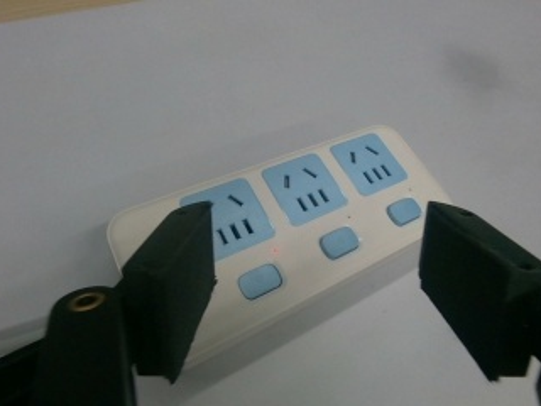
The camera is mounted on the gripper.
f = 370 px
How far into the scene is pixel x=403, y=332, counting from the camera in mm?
187 mm

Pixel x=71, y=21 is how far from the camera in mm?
257 mm

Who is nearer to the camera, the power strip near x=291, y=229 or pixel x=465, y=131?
the power strip near x=291, y=229

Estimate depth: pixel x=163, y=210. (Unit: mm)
166 mm

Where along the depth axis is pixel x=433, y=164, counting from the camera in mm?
248 mm

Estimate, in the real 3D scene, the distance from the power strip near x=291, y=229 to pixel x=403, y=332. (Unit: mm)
82 mm

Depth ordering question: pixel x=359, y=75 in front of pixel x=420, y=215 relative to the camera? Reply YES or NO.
NO

